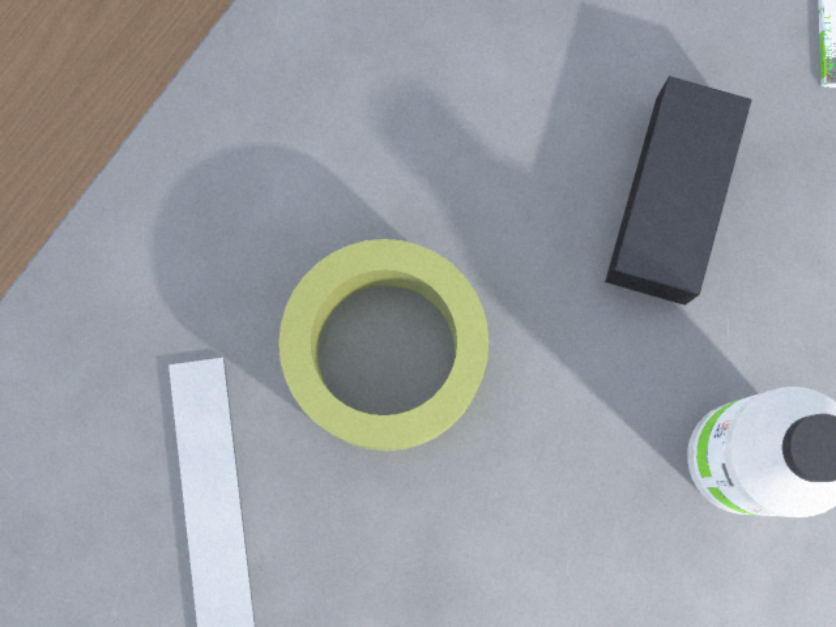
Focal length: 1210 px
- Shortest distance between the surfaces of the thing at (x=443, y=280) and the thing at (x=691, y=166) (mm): 74 millimetres
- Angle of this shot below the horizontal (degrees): 81 deg
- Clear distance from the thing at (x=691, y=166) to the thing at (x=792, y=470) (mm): 59 millimetres
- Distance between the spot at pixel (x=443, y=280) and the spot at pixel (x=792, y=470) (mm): 199 millimetres
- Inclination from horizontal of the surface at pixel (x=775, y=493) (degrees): 57 deg
